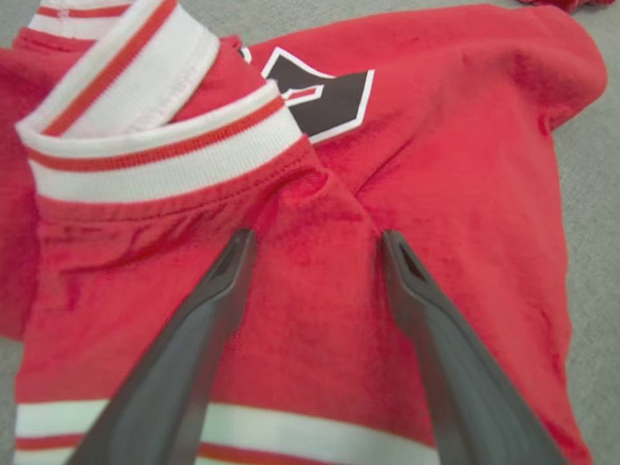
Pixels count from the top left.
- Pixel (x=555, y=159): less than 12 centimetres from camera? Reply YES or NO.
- NO.
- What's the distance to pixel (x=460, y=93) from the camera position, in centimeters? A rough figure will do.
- 14 centimetres.
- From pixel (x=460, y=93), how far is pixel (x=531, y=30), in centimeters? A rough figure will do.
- 7 centimetres.
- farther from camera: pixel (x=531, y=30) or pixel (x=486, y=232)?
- Pixel (x=531, y=30).
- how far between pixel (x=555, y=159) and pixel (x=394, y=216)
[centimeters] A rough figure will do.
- 11 centimetres.
